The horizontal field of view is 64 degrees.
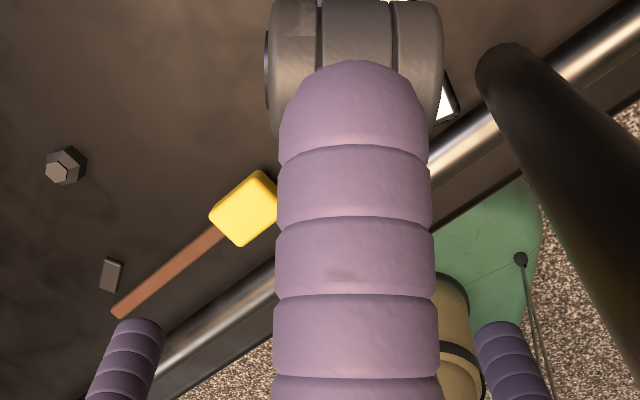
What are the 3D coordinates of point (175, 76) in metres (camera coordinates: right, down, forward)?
(-0.105, -0.090, 0.374)

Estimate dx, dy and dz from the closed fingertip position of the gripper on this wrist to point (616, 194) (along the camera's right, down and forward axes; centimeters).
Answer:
(8.1, -1.5, 1.2)

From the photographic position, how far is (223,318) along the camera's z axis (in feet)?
1.438

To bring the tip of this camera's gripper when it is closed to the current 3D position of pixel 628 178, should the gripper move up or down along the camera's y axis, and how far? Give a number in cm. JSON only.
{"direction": "up", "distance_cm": 1.9}

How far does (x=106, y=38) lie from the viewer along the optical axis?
1.209 ft

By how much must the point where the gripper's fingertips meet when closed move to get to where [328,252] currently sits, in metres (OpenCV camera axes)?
(0.000, -0.009, -0.091)

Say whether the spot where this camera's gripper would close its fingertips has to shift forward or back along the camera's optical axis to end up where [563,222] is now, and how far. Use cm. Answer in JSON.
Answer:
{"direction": "forward", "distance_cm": 3.0}

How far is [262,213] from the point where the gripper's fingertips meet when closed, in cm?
25.8

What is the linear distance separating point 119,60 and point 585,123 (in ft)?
1.035

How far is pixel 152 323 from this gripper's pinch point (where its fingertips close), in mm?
52

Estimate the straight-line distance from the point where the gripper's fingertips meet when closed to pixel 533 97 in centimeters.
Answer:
15.0

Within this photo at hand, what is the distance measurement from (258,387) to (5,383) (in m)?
1.135

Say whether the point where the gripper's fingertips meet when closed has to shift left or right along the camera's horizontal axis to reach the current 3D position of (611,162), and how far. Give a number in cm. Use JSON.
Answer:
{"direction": "right", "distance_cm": 8.8}

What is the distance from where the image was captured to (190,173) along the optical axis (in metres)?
0.409

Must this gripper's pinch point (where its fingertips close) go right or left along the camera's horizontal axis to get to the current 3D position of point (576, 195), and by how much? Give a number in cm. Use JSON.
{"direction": "right", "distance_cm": 7.7}

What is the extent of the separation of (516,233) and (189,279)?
772 millimetres

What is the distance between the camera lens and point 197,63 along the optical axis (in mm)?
368

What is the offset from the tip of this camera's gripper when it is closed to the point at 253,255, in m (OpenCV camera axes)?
(-0.057, 0.034, 0.306)

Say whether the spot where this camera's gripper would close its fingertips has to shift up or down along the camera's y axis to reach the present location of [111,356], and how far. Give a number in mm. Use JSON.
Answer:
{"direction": "down", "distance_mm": 26}

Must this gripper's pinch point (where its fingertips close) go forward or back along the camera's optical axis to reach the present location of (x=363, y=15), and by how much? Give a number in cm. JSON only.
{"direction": "back", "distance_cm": 8.4}
